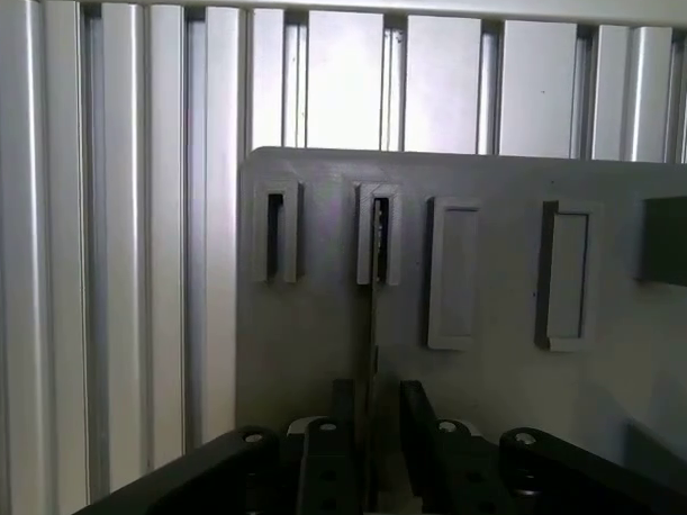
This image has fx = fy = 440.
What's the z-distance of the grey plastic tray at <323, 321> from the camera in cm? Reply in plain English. Approximately 17.6cm.
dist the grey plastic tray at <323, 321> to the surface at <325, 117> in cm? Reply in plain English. Roughly 8.1cm in a straight line.
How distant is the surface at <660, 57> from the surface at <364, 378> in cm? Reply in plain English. Roughly 18.0cm.
